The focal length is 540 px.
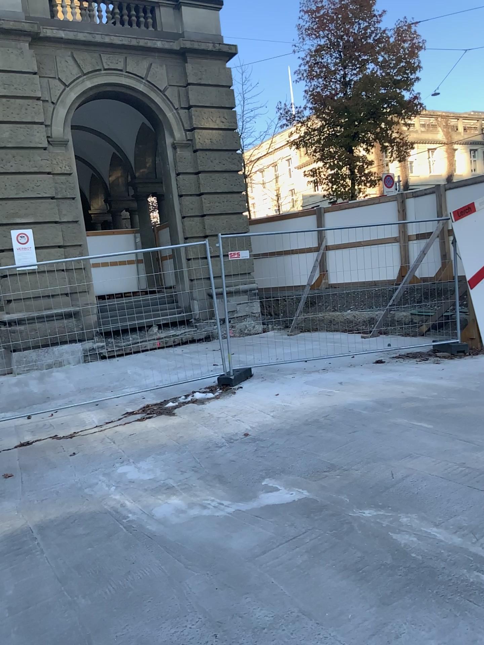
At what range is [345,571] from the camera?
8.48ft

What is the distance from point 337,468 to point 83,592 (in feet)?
6.16

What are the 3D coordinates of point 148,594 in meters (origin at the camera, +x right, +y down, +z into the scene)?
(-0.45, 1.36, 2.61)

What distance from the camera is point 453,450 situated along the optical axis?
12.5 ft

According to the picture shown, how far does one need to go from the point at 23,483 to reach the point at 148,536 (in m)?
1.65

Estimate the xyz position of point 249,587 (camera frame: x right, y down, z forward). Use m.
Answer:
(0.04, 1.30, 2.56)

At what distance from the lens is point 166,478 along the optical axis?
409 centimetres

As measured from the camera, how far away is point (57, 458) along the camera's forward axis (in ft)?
15.8

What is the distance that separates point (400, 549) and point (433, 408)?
224 cm

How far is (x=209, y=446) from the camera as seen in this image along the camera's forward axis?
468 cm

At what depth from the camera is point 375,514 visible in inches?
122

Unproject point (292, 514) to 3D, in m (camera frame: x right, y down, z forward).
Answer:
(0.31, 1.21, 3.25)

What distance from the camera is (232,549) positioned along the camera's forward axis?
2.94 metres

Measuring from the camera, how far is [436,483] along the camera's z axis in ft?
11.0

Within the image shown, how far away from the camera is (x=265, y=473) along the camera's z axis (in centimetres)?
393
